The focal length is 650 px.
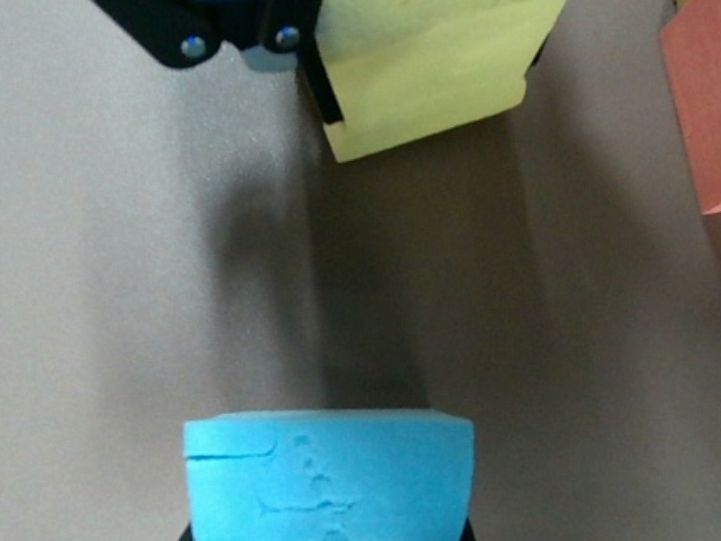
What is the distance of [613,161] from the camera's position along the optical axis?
0.209m

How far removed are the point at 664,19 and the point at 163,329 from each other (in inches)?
7.51

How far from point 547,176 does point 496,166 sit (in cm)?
1.7

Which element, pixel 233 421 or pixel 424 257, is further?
pixel 424 257

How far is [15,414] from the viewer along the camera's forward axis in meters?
0.190

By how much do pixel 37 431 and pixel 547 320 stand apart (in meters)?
0.157

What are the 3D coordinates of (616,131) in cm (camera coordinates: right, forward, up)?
(8.2, 21.1, 4.4)

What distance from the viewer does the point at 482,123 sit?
0.688 ft

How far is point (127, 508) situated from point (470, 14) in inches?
6.33

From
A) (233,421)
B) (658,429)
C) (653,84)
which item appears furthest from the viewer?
(653,84)

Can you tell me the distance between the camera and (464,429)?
0.445 feet

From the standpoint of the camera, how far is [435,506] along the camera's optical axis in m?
0.132

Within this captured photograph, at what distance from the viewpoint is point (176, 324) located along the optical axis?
19.6cm

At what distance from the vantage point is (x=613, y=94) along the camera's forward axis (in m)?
0.213

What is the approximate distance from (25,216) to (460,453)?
0.492ft

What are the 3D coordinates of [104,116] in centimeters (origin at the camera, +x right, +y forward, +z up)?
(-7.9, 20.6, 4.7)

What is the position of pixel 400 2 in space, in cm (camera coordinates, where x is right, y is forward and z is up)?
(0.9, 14.4, 5.7)

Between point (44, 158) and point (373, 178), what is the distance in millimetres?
102

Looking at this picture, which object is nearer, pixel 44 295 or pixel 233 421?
pixel 233 421

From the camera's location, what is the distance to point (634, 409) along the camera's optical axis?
0.638 ft

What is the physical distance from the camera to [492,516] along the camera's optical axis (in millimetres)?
188

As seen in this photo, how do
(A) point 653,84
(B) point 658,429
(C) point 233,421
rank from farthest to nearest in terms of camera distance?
(A) point 653,84, (B) point 658,429, (C) point 233,421
